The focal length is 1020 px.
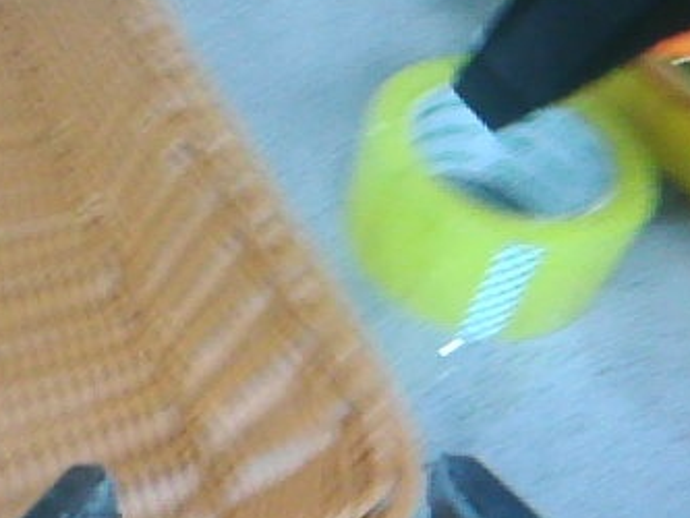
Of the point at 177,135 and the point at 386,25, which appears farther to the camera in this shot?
the point at 386,25

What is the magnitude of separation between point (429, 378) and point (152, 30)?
0.519 feet

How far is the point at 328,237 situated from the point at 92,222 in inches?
3.91

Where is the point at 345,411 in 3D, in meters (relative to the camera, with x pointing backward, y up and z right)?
(-0.268, -0.040, 0.000)

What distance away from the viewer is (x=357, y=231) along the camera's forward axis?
0.40 m

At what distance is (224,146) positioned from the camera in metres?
0.33

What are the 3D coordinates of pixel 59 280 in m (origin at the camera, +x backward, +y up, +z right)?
(-0.339, -0.007, -0.097)

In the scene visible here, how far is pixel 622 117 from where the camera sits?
44.5 centimetres

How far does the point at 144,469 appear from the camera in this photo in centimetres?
29.8

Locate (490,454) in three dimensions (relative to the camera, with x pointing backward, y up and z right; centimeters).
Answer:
(-35.3, -6.7, 5.0)

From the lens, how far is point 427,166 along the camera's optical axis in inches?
14.60

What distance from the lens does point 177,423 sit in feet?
1.01

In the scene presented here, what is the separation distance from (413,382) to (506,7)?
136 millimetres

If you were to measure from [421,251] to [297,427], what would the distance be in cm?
11.3

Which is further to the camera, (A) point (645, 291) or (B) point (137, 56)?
(A) point (645, 291)

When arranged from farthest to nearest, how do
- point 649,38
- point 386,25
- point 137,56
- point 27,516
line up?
point 386,25, point 137,56, point 649,38, point 27,516

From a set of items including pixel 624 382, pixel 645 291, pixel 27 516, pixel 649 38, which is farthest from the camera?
pixel 645 291

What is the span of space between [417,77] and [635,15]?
0.464ft

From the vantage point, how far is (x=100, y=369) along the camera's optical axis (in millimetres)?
318

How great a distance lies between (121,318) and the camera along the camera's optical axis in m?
0.33

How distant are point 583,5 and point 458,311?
131 mm

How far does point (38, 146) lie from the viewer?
380mm

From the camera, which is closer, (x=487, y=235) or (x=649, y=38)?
(x=649, y=38)
